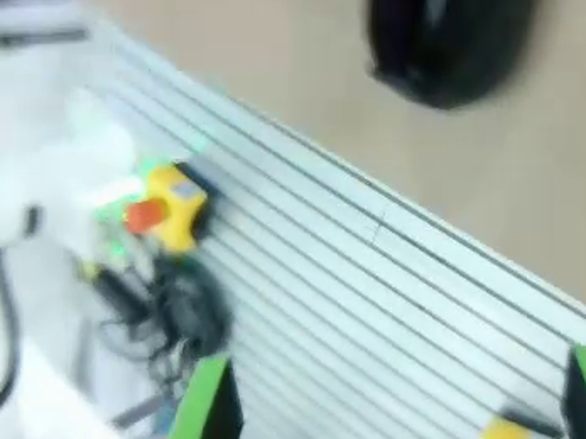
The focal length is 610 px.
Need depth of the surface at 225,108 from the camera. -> 27.9 inches
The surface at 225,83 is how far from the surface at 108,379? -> 27.8 inches
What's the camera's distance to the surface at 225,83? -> 19.8 inches
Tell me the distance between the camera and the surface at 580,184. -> 13.4 inches
